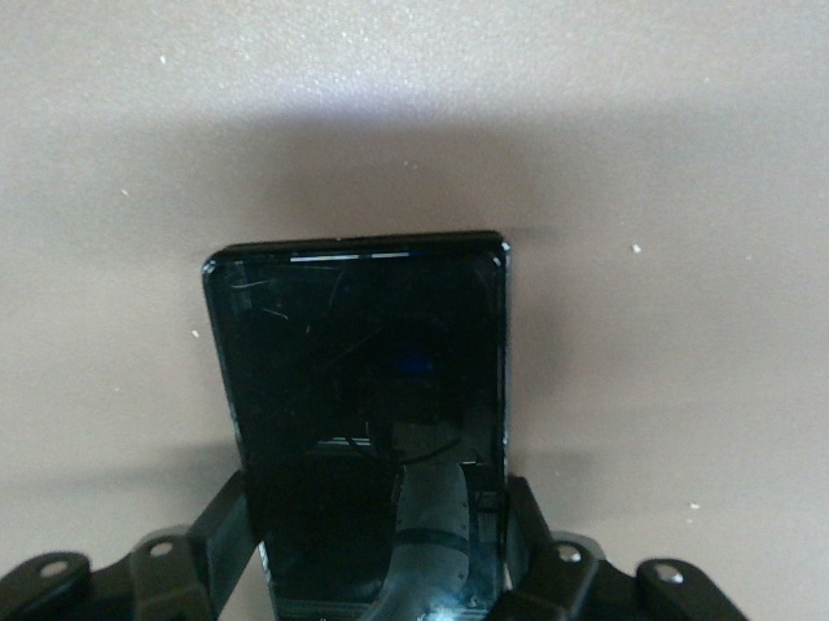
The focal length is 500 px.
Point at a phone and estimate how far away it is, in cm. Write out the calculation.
Position in the image: (360, 346)
Endpoints: (235, 426), (505, 426)
Size in pixels = 505 - 235 = 270 px
Actual size ≈ 6.9 cm
Depth = focal length · actual size / size in pixels = 500 · 6.9 / 270 = 12.8 cm
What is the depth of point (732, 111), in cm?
11.2
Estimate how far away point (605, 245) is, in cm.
12.3
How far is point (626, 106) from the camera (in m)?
0.111
